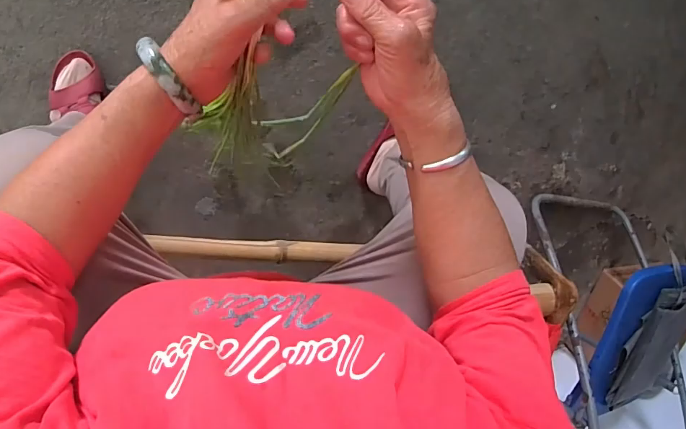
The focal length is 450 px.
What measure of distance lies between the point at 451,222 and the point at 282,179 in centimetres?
52.0

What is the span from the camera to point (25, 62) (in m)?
0.589

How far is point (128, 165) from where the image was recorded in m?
0.282

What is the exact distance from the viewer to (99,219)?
0.284 metres

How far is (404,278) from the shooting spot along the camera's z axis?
456 mm

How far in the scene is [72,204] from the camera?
0.261 m

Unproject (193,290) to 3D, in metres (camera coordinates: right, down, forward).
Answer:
(-0.099, 0.052, 0.287)

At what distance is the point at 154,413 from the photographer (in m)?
0.205

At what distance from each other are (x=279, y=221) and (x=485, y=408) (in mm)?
664

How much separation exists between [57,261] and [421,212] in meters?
0.288

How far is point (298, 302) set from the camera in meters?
0.298

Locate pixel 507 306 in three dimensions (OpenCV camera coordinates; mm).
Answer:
(141, 77, 354)

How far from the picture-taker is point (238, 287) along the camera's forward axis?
0.965ft

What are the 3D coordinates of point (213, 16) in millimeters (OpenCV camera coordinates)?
(-80, -128, 259)

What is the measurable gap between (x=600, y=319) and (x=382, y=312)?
4.354ft

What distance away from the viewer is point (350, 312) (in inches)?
12.04
